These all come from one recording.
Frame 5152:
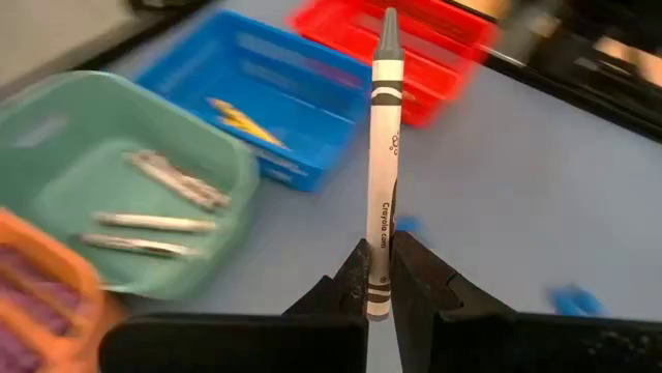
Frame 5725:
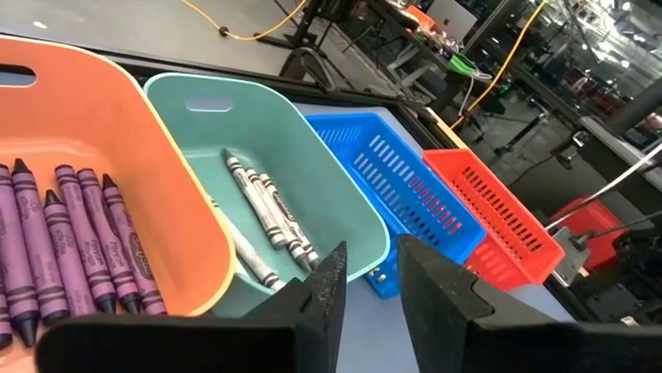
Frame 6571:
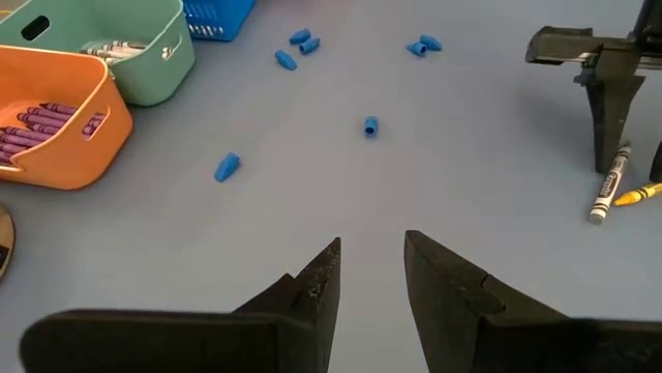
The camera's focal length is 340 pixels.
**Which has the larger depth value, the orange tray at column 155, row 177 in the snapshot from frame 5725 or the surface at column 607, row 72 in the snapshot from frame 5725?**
The surface at column 607, row 72 in the snapshot from frame 5725 lies farther out.

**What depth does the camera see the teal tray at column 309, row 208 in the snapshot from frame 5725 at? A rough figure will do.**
0.24 meters.

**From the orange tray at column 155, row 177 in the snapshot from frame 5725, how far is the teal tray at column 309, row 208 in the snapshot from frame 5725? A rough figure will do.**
Around 0.11 meters.

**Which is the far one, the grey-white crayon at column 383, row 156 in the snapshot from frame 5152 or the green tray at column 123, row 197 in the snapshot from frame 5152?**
The green tray lies farther out.

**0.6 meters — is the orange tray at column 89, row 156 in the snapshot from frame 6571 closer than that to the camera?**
Yes.

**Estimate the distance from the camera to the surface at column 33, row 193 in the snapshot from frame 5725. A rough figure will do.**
About 0.16 meters.

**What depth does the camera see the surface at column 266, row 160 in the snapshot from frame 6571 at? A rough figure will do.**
Close to 0.28 meters.

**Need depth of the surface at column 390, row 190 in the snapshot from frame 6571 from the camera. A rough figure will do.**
The surface at column 390, row 190 in the snapshot from frame 6571 sits about 0.26 meters away.

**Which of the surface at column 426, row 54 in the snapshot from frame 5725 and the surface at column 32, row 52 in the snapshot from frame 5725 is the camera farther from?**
The surface at column 426, row 54 in the snapshot from frame 5725 is further away.

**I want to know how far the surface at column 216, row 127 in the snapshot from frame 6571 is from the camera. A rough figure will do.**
That's 0.30 meters.

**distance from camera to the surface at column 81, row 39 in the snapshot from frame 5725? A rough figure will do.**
It's roughly 1.54 meters from the lens.

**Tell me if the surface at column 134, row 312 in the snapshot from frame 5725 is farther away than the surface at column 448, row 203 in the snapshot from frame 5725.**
No.

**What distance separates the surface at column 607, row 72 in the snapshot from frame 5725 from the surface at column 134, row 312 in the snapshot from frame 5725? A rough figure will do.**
Close to 3.65 meters.

